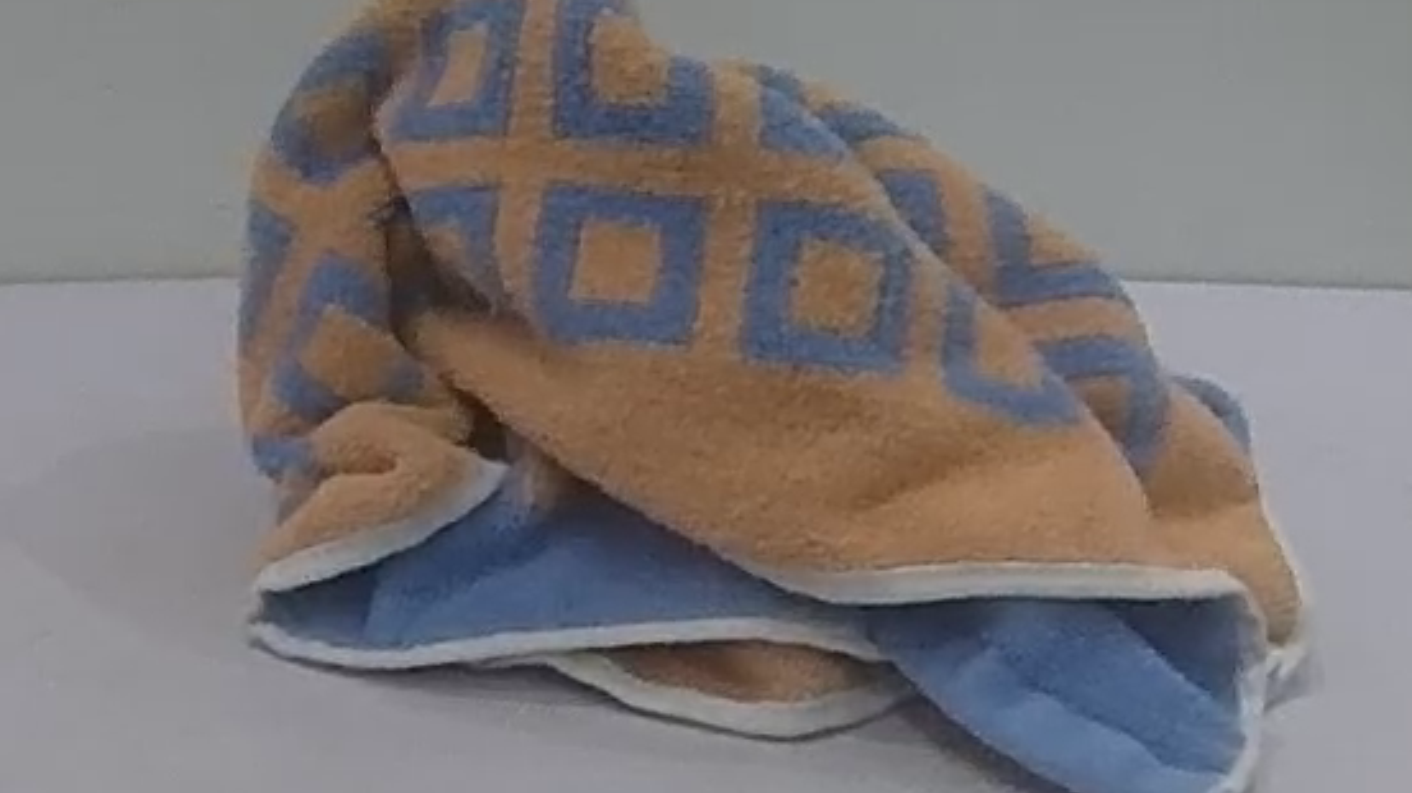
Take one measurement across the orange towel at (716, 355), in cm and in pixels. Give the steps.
Physical span: about 24.3 cm
Endpoints: (240, 254), (1256, 471)
Apparent span = sqrt((1256 - 240)^2 + (471 - 254)^2) = 1039 px
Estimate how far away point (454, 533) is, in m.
0.410
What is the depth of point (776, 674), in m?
0.392
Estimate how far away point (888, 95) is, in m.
0.646
